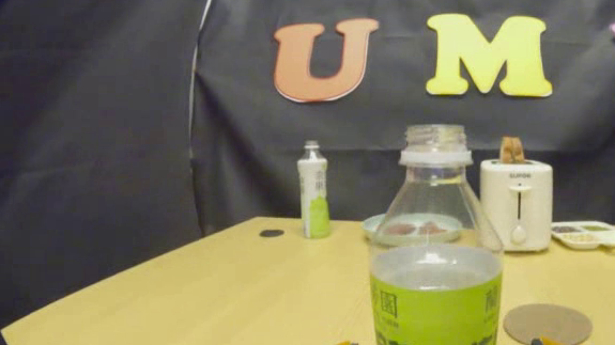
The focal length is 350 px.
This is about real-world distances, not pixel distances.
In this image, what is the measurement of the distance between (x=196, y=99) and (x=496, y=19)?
37.60 inches

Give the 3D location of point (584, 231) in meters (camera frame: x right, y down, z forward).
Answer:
(0.526, 0.125, 0.498)

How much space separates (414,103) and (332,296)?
0.655m

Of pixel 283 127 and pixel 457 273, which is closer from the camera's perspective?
pixel 457 273

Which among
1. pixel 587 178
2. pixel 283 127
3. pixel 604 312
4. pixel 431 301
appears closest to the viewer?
pixel 431 301

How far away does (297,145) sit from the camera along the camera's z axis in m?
0.979

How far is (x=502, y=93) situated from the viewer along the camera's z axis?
0.780 metres

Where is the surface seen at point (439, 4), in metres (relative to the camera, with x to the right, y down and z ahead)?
(0.324, -0.585, 0.860)

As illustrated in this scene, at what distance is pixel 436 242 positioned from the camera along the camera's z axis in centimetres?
12.5

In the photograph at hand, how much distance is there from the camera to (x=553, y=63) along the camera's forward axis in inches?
28.44

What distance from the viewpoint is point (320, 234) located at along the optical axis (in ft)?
2.289

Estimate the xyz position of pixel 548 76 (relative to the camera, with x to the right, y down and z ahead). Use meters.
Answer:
(0.607, -0.327, 0.729)

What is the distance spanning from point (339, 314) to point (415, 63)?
784mm

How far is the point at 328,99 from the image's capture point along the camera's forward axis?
3.142 ft

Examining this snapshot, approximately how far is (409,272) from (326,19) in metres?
1.039

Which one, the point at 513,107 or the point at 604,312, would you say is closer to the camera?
the point at 604,312

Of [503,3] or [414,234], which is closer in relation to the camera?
[414,234]

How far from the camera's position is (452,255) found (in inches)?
4.74

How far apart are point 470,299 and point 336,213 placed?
0.822 m

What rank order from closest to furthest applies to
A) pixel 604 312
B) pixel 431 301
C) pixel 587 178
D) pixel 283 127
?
pixel 431 301
pixel 604 312
pixel 587 178
pixel 283 127

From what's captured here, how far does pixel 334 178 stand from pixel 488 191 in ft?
1.553

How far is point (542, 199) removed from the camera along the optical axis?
0.465m

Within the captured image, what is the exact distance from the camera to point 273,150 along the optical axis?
0.999 m
